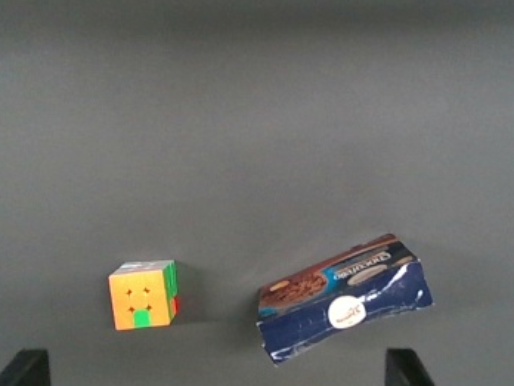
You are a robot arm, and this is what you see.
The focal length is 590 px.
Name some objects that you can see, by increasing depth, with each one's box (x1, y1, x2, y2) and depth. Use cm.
blue cookie box: [257, 260, 433, 365]; 51.8 cm
rubik's cube: [109, 260, 179, 330]; 56.8 cm

